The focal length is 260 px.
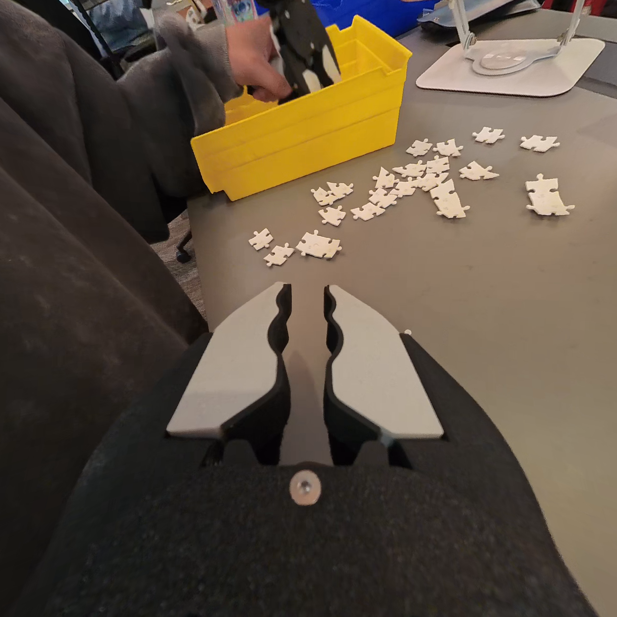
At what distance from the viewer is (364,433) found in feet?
0.218

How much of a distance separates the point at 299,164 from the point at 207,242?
177mm

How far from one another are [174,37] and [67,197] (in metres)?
0.231

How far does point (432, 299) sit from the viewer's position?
25.0 centimetres

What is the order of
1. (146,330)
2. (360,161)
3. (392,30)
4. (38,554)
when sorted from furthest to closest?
1. (392,30)
2. (360,161)
3. (146,330)
4. (38,554)

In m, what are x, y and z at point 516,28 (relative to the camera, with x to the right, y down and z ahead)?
(0.384, -0.516, 0.478)

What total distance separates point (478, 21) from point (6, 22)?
2.509ft

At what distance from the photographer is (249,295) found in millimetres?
306

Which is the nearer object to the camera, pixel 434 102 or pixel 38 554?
pixel 38 554

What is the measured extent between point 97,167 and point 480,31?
0.727 m

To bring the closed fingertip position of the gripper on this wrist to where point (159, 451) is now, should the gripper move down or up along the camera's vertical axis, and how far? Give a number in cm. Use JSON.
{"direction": "down", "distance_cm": 4.3}

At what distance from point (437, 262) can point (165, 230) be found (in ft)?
1.293

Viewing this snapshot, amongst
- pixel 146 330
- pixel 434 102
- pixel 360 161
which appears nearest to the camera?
pixel 146 330

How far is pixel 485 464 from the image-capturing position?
57 millimetres

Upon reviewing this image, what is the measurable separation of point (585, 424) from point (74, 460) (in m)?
0.326

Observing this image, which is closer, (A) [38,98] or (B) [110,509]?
(B) [110,509]

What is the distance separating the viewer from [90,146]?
0.301 meters

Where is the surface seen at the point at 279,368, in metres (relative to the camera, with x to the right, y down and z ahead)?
(-0.009, 0.018, 0.079)

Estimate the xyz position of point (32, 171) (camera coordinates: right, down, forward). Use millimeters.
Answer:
(-213, -106, 200)

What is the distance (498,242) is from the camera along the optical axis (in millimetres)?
264

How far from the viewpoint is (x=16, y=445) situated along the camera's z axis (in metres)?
0.128

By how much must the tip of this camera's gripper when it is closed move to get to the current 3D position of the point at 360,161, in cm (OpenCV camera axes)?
(7.9, -20.9, 24.4)

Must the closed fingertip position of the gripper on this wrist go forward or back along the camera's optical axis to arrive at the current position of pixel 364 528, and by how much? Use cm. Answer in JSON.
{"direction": "back", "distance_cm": 9.9}

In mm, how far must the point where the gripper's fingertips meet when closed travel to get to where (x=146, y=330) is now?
158

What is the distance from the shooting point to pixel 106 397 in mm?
173

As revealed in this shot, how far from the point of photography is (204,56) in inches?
12.26

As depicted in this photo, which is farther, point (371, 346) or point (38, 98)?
point (38, 98)
